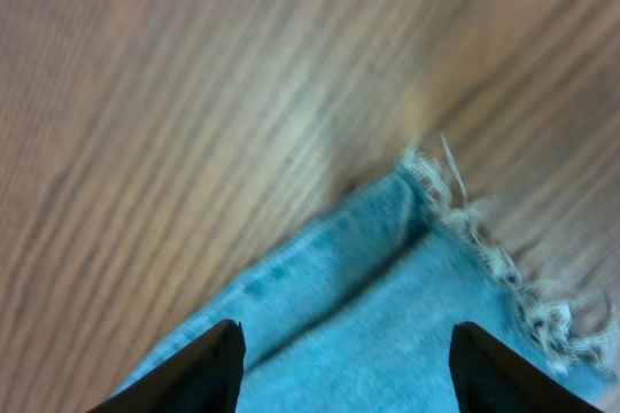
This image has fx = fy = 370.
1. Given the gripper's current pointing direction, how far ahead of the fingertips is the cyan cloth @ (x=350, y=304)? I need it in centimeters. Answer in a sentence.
The cyan cloth @ (x=350, y=304) lies ahead of the gripper tips, along the gripper axis, by 7.2 cm.
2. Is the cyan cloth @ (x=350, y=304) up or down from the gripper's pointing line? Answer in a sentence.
In gripper coordinates, the vertical direction toward the cyan cloth @ (x=350, y=304) is down.
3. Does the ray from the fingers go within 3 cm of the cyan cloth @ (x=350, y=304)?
No
